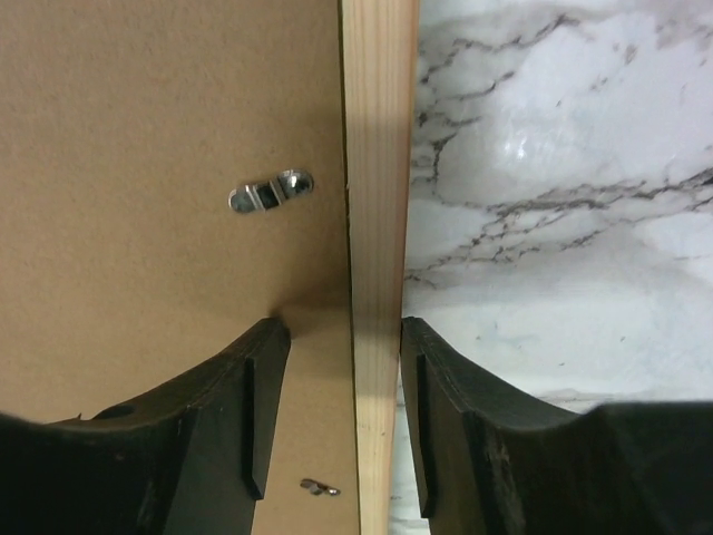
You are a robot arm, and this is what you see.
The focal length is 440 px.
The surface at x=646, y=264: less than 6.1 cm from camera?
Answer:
Nope.
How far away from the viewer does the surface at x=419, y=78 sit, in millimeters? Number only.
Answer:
110
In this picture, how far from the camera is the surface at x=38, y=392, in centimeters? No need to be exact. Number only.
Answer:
19
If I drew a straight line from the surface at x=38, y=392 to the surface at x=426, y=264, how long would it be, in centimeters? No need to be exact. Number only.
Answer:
18
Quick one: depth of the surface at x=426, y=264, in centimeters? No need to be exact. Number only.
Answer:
15
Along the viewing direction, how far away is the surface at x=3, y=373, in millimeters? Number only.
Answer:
180
